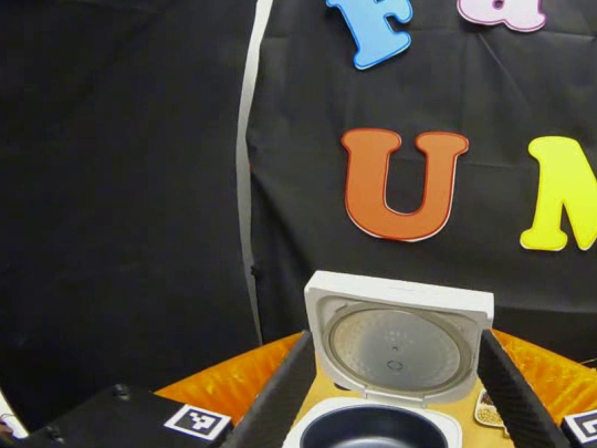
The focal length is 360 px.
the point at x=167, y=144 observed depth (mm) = 784
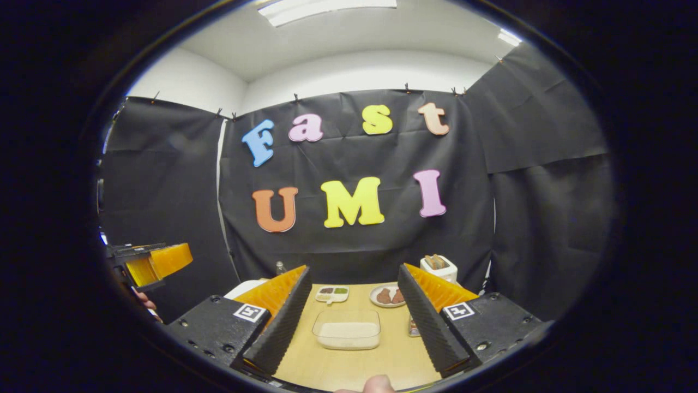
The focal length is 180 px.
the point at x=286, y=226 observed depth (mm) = 1016
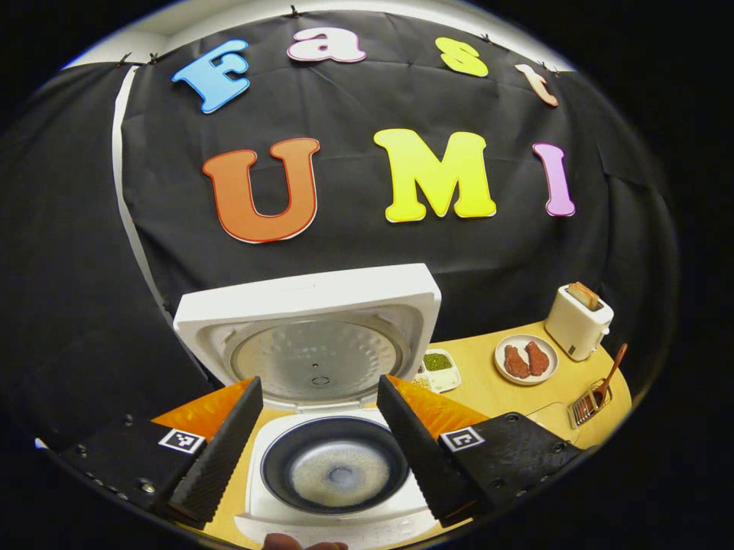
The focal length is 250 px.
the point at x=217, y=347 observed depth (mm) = 174
